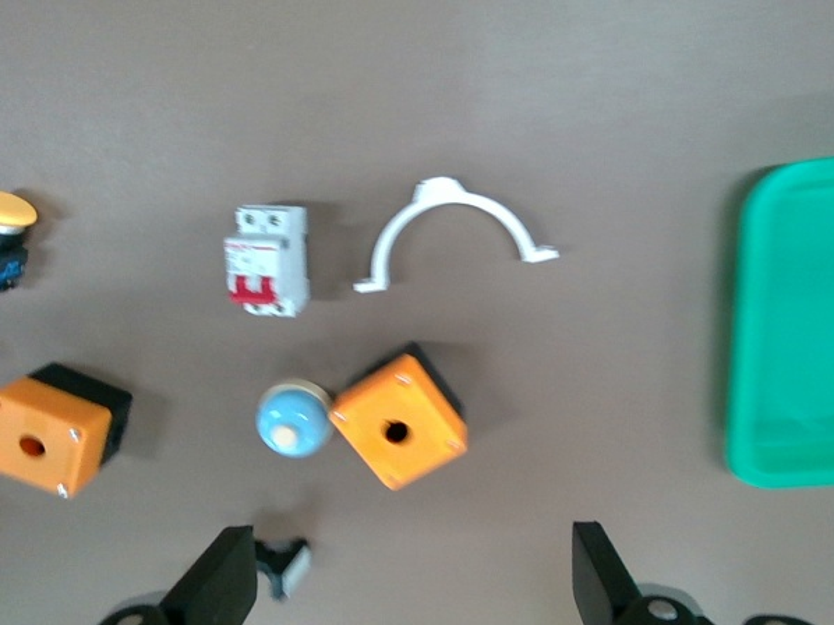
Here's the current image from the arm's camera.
Counting only the direction the gripper points, the green tray seen at (x=810, y=394) is ahead of the jaw tips by 11.0 inches.
The side offset from the fingertips to the green tray seen at (x=810, y=394) works out to 12.4 inches right.
